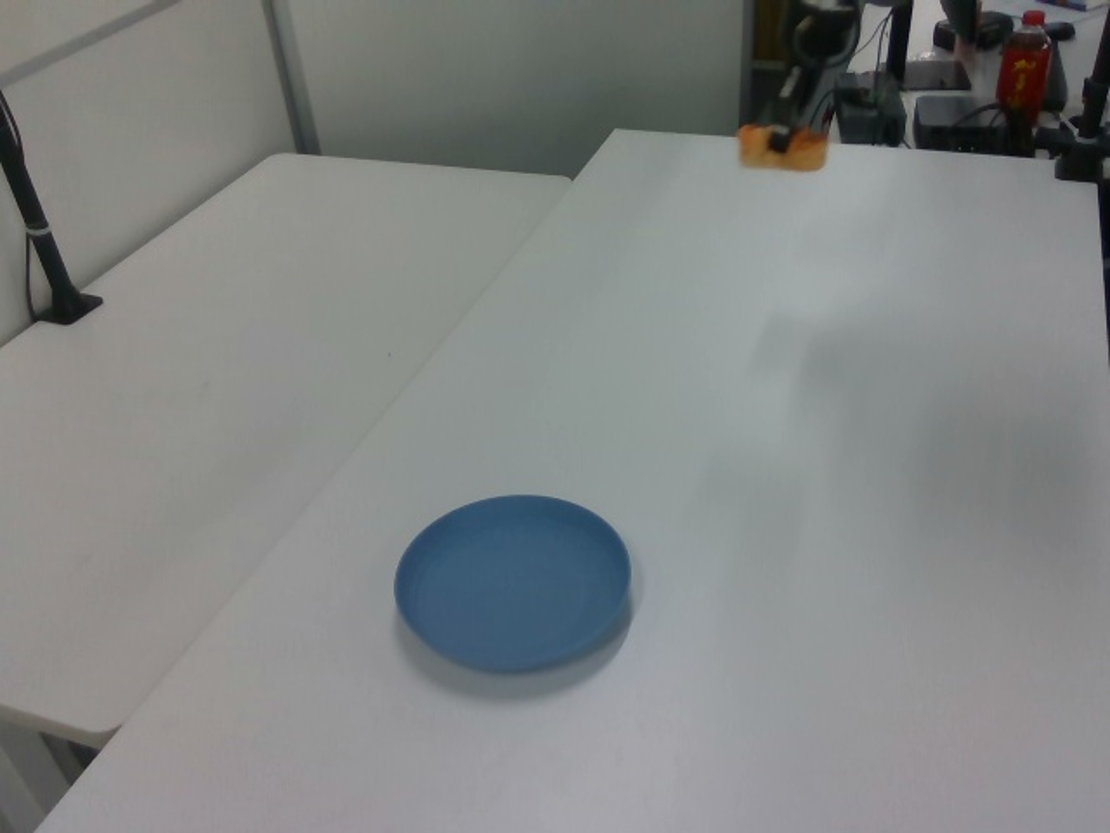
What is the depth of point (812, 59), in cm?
113.4
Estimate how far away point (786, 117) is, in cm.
118.2
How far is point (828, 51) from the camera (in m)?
1.119
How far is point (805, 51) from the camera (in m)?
1.121
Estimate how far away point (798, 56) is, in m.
1.128
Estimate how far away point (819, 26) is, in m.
1.100
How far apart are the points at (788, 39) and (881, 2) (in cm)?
16.9
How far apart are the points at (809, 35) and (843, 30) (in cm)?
3.6
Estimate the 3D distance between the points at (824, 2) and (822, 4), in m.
0.002
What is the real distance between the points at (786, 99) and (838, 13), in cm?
10.0
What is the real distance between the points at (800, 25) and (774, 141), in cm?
14.6
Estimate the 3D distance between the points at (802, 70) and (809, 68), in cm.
0.8
